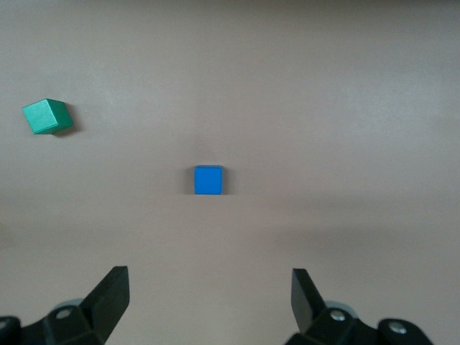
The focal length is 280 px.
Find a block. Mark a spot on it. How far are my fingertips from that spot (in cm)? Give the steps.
Where the fingertips would meet: pixel (213, 275), depth: about 16.4 cm
Block: pixel (47, 115), depth: about 48.5 cm
Forward = object depth - fingertip depth = 48.5 - 16.4 = 32.1 cm
Right of the fingertips: about -31.4 cm
Down from the fingertips: about -16.2 cm
Distance = sqrt(forward^2 + right^2 + down^2) = sqrt(32.1^2 + (-31.4)^2 + (-16.2)^2) = 47.7 cm
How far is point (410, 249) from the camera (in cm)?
58.8
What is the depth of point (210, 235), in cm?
57.2
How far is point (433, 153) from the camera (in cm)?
56.0
